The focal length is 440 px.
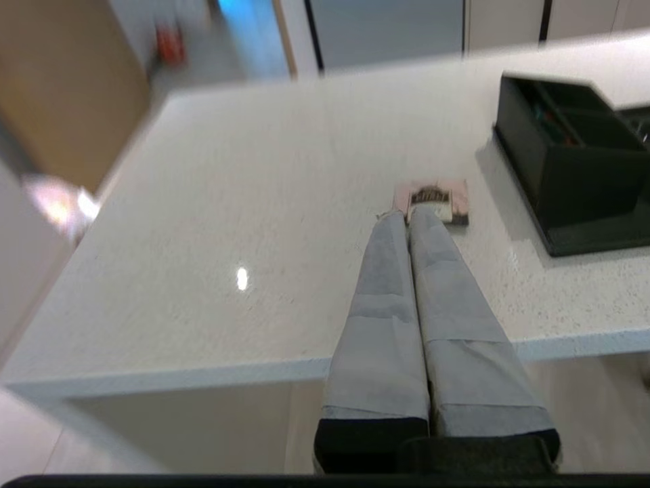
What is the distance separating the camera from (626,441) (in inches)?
41.47

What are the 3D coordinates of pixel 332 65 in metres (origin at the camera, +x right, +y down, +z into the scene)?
(0.041, -0.822, 2.043)

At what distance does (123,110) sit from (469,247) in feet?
9.178

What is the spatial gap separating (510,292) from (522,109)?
209 millimetres

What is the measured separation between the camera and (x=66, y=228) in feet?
6.584

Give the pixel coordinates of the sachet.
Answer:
(431, 200)

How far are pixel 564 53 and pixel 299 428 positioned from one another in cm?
112.7

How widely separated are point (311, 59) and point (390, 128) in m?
1.580

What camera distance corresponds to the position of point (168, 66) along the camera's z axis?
366.0 centimetres

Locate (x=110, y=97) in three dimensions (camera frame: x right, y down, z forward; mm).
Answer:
(-1217, -833, 2643)

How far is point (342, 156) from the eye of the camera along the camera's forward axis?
628 mm

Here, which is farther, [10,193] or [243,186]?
[10,193]

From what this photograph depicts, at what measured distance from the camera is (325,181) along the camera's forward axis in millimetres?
594

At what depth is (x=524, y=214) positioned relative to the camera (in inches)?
19.01

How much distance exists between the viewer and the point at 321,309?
1.443 feet

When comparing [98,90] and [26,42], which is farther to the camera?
[98,90]

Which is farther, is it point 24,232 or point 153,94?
point 153,94

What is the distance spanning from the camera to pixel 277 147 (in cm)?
67.5
